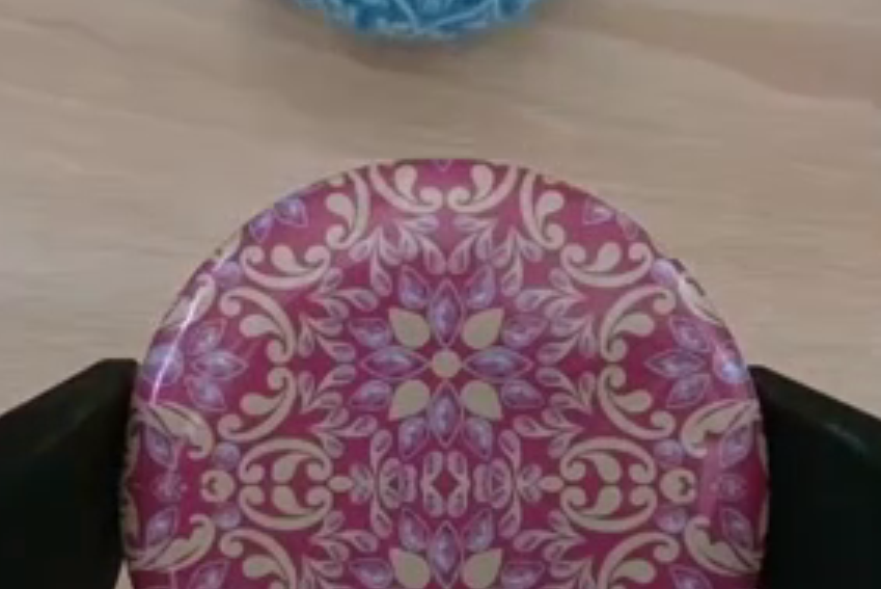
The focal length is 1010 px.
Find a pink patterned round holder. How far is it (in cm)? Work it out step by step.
Position in the image: (443, 481)
Edges: (129, 470), (764, 470)
Size in the image = 764 - 129 = 635 px
Real size ≈ 5.9 cm
Depth = focal length × real size / size in the image = 1010 × 5.9 / 635 = 9.4 cm
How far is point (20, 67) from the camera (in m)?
0.173
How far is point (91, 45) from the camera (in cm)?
17.4
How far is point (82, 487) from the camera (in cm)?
8.6
